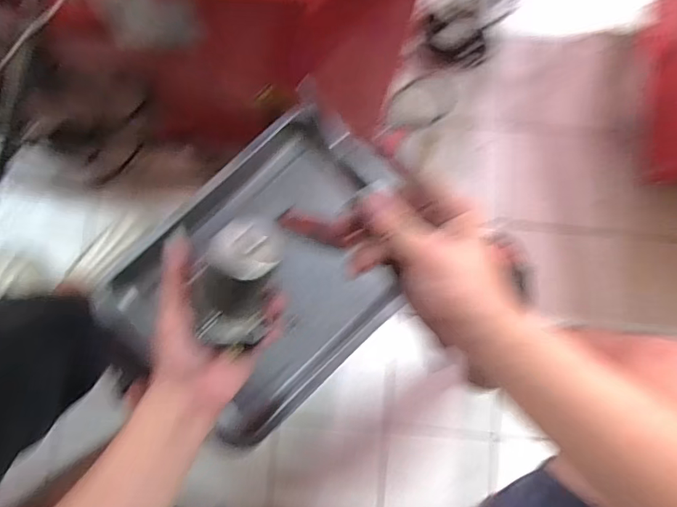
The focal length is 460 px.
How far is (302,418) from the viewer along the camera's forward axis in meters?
0.831

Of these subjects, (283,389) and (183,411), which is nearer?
(183,411)

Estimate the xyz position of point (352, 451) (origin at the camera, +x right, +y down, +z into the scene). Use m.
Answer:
(0.023, 0.358, 0.841)

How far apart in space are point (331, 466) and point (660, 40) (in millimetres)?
950

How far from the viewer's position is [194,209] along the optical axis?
59.6 cm

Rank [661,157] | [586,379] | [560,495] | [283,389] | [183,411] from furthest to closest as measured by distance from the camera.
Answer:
[661,157] > [283,389] > [560,495] > [183,411] > [586,379]

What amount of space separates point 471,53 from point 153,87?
0.630m

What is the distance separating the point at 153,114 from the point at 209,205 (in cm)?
39.7

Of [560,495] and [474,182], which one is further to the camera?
[474,182]

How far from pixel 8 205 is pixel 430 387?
0.859m

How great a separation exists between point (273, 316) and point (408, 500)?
0.643 m

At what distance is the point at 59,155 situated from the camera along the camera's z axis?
0.850 metres

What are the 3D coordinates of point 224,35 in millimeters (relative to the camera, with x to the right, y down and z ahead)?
(-216, -410, 864)

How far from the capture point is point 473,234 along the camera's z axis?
1.019ft

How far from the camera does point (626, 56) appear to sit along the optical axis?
943mm

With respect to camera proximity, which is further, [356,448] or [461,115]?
[461,115]

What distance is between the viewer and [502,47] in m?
0.969

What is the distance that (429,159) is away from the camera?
928 mm

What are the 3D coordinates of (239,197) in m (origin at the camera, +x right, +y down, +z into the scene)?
(-0.134, -0.076, 0.617)

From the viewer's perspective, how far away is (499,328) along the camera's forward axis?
0.306 meters

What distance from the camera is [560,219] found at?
91.6 centimetres

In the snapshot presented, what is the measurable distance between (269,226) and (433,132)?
1.550ft

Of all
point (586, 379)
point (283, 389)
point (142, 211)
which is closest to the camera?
point (586, 379)
